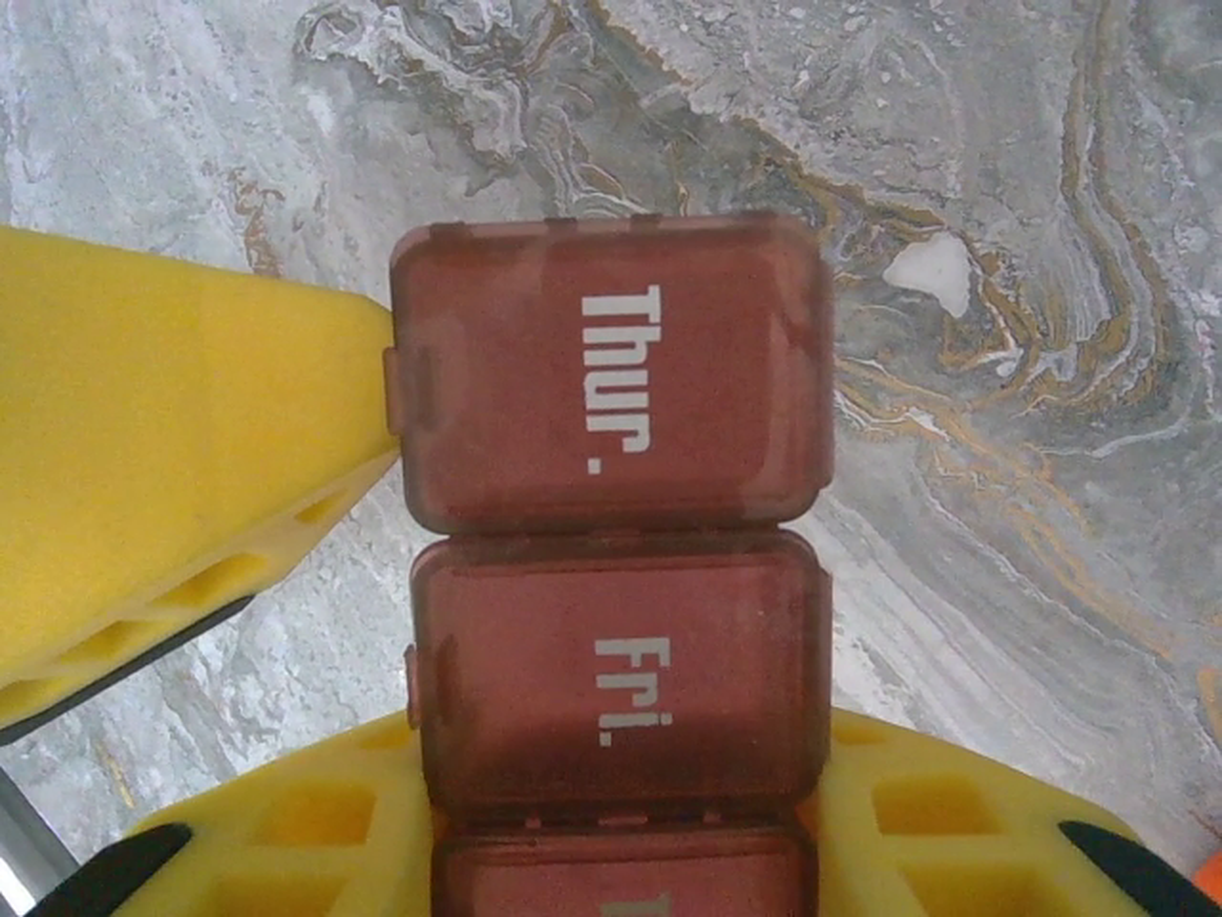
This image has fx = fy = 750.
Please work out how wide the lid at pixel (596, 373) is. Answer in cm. 2.7 cm
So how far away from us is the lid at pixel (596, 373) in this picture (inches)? 2.6 in
